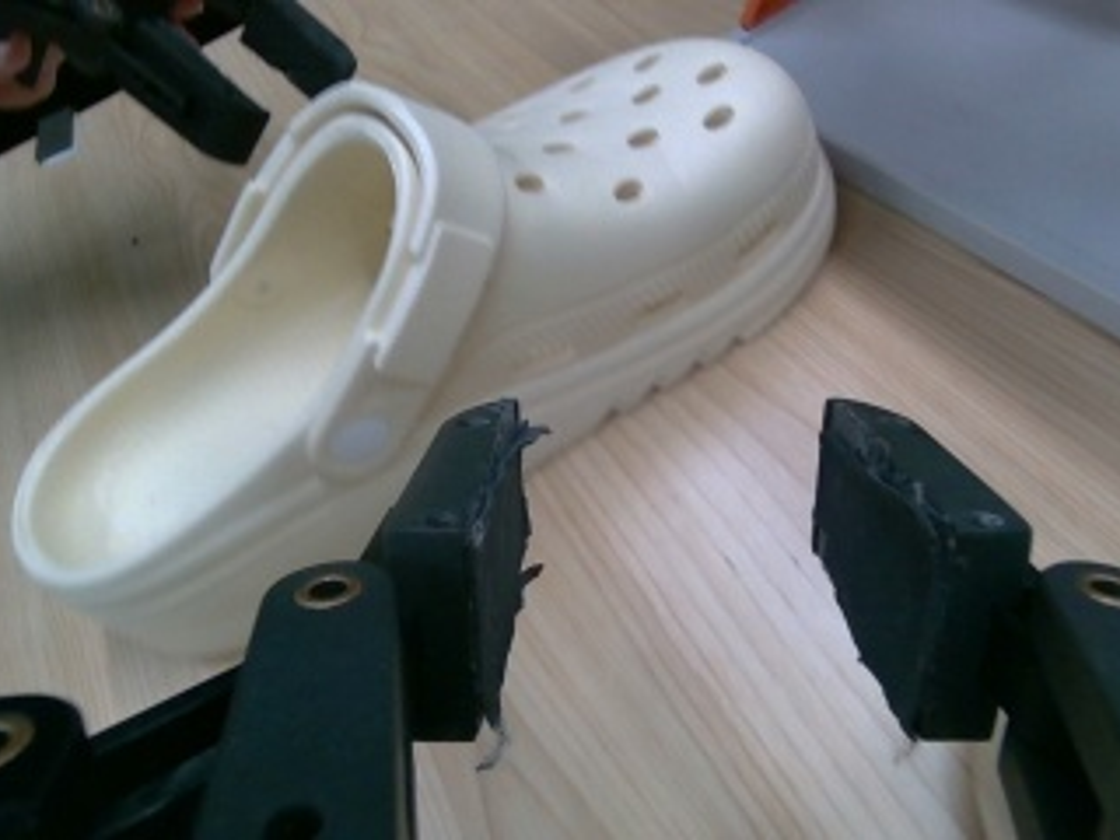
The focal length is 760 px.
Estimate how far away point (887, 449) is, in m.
0.086
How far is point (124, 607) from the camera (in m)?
0.190
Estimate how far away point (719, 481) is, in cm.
22.1
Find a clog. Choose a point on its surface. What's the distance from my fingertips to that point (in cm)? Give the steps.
Where the fingertips would meet: at (671, 463), depth: about 11.2 cm
Clog: at (533, 253), depth: about 18.7 cm
Forward = object depth - fingertip depth = 18.7 - 11.2 = 7.5 cm
Right of the fingertips: about -2.8 cm
Down from the fingertips: about -4.7 cm
Distance = sqrt(forward^2 + right^2 + down^2) = sqrt(7.5^2 + (-2.8)^2 + (-4.7)^2) = 9.3 cm
